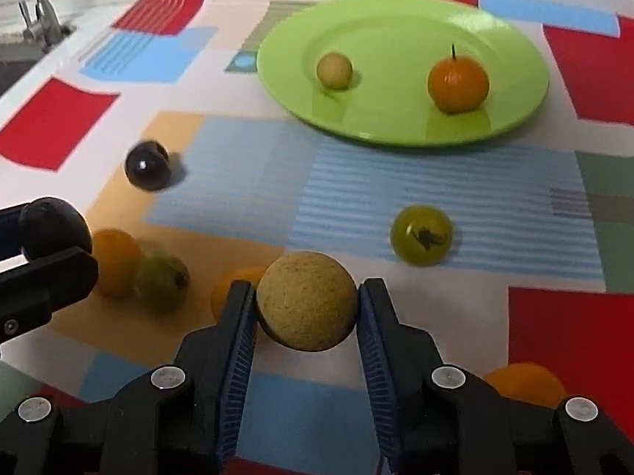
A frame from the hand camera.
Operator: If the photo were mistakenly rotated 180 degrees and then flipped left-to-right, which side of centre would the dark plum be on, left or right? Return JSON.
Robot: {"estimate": "left"}
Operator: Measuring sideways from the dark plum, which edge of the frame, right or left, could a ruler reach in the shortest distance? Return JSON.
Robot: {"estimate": "left"}
